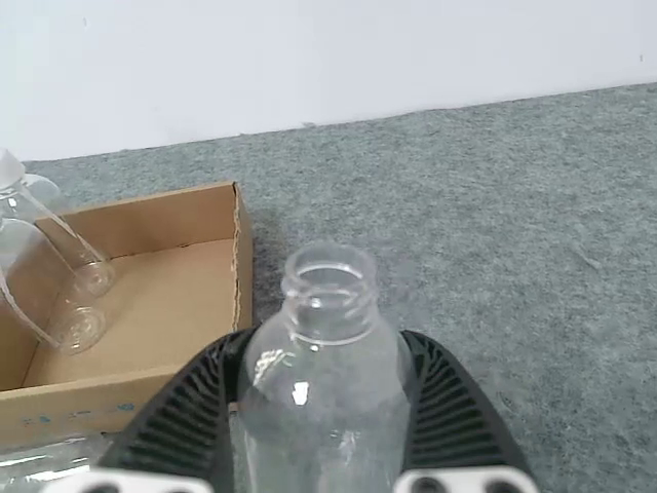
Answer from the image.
Tell me: the upright open bottle @ (x=329, y=298) or point (x=44, y=203), which is nearer the camera?

Of the two, the upright open bottle @ (x=329, y=298) and point (x=44, y=203), the one nearest the camera is the upright open bottle @ (x=329, y=298).

What's farther from the viewpoint: point (x=56, y=106) or point (x=322, y=456)?

Between point (x=56, y=106) and point (x=322, y=456), the greater distance from the camera belongs to point (x=56, y=106).

dist point (x=349, y=17) to the upright open bottle @ (x=329, y=298)? Give it in metres.

From point (x=349, y=17) to the upright open bottle @ (x=329, y=298) it is 0.401 meters.

